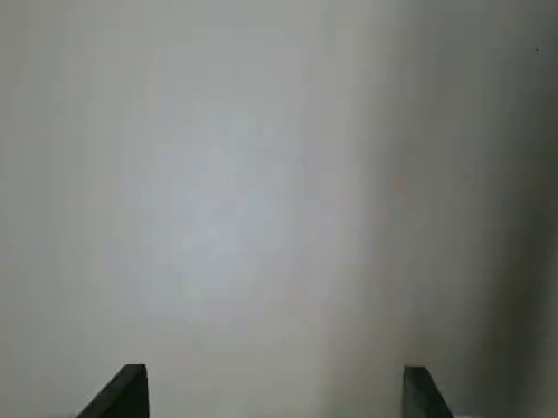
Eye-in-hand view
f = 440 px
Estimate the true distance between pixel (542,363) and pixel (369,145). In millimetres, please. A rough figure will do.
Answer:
420
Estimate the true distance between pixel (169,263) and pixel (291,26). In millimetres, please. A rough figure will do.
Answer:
355
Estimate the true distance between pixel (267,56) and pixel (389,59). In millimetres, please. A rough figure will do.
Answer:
152
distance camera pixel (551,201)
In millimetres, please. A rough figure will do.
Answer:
564
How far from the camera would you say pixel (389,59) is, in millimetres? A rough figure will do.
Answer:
543
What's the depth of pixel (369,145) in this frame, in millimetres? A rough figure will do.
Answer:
566
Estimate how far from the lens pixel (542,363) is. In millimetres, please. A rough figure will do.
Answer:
612
